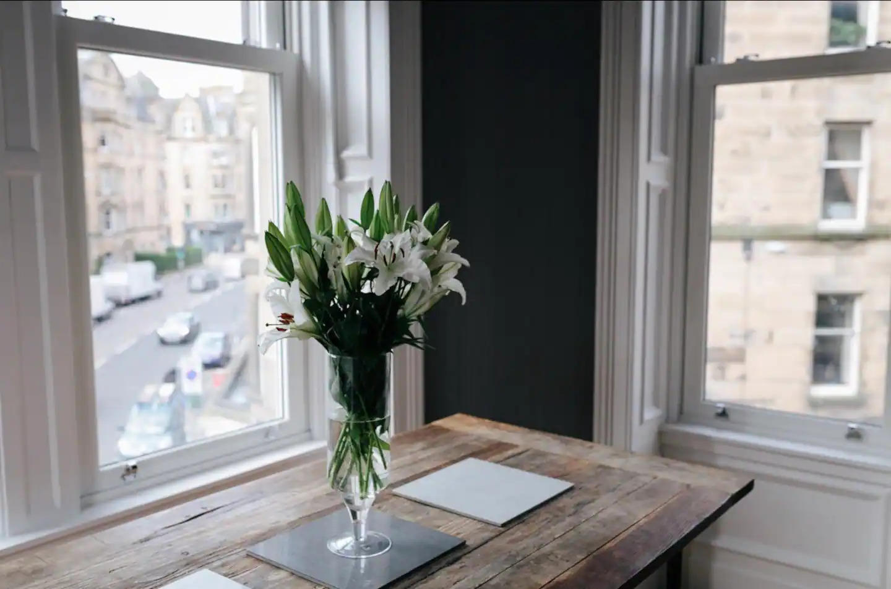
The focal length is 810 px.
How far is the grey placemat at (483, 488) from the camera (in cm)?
165.5
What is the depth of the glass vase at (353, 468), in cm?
134.3
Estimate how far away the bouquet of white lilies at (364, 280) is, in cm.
128.3
